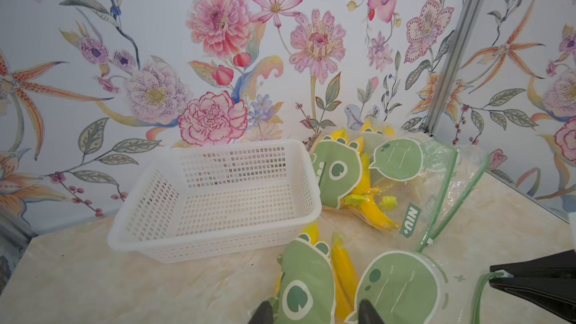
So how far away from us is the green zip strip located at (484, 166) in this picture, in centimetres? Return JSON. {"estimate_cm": 49.5}
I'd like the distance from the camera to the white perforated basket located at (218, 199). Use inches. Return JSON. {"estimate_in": 21.8}
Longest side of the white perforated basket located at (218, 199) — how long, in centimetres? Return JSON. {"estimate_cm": 35.1}
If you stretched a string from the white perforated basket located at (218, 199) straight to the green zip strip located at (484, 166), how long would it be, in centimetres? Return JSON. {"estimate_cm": 62.2}
